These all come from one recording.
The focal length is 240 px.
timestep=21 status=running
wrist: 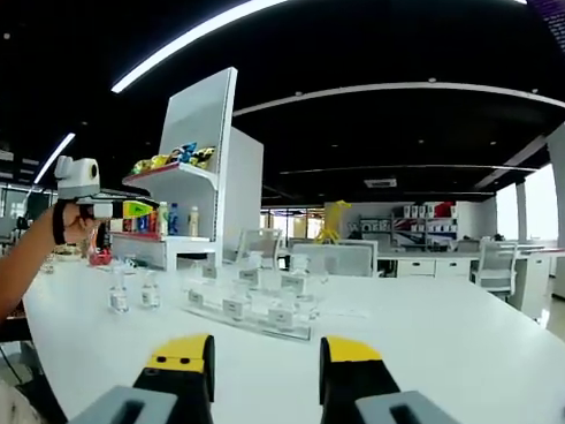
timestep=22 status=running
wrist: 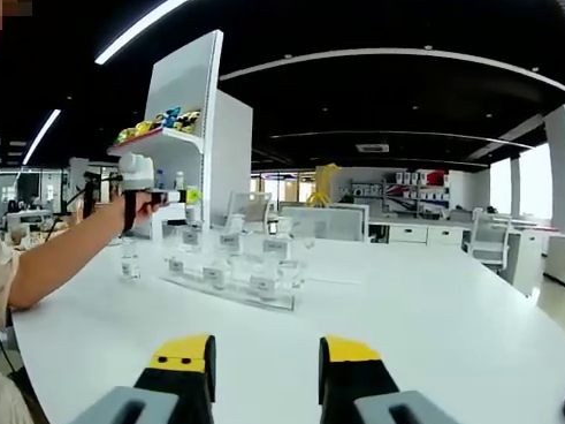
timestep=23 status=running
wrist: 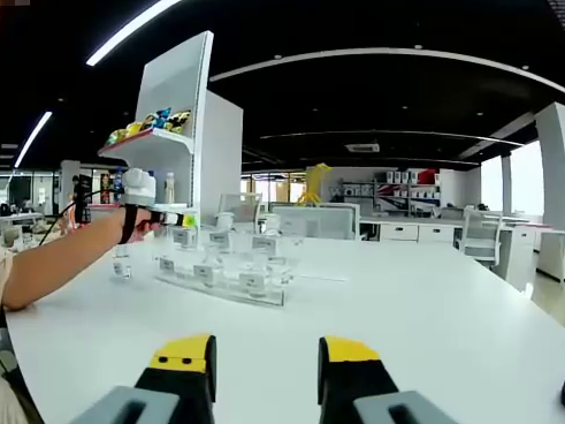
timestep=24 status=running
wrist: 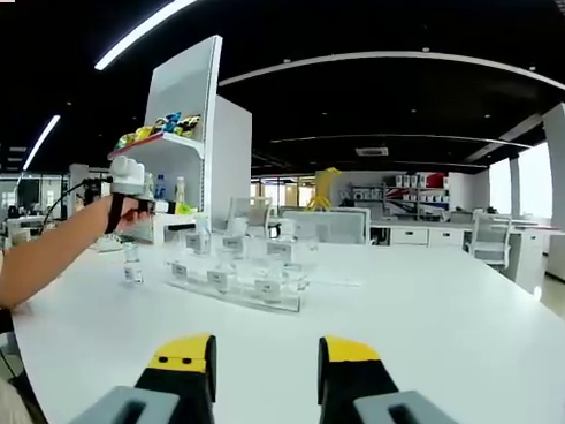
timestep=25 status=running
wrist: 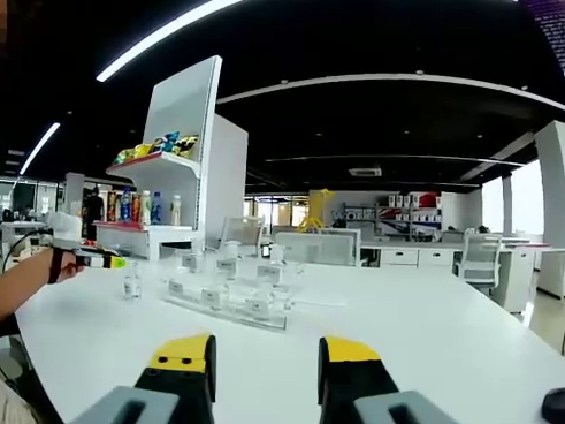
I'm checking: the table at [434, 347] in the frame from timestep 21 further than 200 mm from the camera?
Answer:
yes
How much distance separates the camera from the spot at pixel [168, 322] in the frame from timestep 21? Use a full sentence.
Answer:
Looking through the camera, the spot at pixel [168, 322] in the frame from timestep 21 is about 440 mm away.
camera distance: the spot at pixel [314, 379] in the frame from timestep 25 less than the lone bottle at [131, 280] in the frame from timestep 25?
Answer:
yes
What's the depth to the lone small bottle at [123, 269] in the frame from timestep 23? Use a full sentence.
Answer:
From the look of it, the lone small bottle at [123, 269] in the frame from timestep 23 is 476 mm from the camera.
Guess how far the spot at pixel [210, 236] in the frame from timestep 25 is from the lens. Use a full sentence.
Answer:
The distance between the lens and the spot at pixel [210, 236] in the frame from timestep 25 is 3280 mm.
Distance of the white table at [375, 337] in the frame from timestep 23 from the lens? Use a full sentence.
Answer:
The camera depth at the white table at [375, 337] in the frame from timestep 23 is 292 mm.
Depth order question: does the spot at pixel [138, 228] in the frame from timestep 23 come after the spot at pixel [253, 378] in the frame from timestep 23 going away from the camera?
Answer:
yes
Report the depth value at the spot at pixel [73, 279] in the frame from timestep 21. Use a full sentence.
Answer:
The spot at pixel [73, 279] in the frame from timestep 21 is at a depth of 611 mm.
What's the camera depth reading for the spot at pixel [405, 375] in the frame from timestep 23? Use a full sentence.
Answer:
The spot at pixel [405, 375] in the frame from timestep 23 is at a depth of 199 mm.
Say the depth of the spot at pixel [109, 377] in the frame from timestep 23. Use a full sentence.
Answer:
Seen from the camera, the spot at pixel [109, 377] in the frame from timestep 23 lies at a depth of 163 mm.
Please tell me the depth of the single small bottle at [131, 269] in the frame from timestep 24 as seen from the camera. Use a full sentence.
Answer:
The camera depth at the single small bottle at [131, 269] in the frame from timestep 24 is 477 mm.
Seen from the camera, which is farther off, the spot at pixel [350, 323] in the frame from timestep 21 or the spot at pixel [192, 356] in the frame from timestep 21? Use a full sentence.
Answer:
Between the spot at pixel [350, 323] in the frame from timestep 21 and the spot at pixel [192, 356] in the frame from timestep 21, the object deeper in the scene is the spot at pixel [350, 323] in the frame from timestep 21.
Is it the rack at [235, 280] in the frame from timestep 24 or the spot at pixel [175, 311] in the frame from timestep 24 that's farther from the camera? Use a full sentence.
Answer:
Between the rack at [235, 280] in the frame from timestep 24 and the spot at pixel [175, 311] in the frame from timestep 24, the greater distance from the camera belongs to the rack at [235, 280] in the frame from timestep 24.
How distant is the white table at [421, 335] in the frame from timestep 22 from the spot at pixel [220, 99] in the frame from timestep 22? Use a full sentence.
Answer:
The Euclidean distance from the spot at pixel [220, 99] in the frame from timestep 22 to the white table at [421, 335] in the frame from timestep 22 measures 3658 mm.
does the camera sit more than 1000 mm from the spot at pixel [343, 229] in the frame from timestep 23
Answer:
yes
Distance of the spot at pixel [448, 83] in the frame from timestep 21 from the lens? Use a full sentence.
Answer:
The spot at pixel [448, 83] in the frame from timestep 21 is at a depth of 2058 mm.
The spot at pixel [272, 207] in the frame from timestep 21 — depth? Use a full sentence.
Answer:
Relative to the camera, the spot at pixel [272, 207] in the frame from timestep 21 sits at a depth of 5628 mm.
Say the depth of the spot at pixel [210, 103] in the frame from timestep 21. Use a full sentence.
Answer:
The range from the camera to the spot at pixel [210, 103] in the frame from timestep 21 is 1504 mm.
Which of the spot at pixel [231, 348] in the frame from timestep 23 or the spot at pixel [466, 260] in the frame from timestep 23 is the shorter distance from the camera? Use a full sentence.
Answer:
Between the spot at pixel [231, 348] in the frame from timestep 23 and the spot at pixel [466, 260] in the frame from timestep 23, the one closer to the camera is the spot at pixel [231, 348] in the frame from timestep 23.
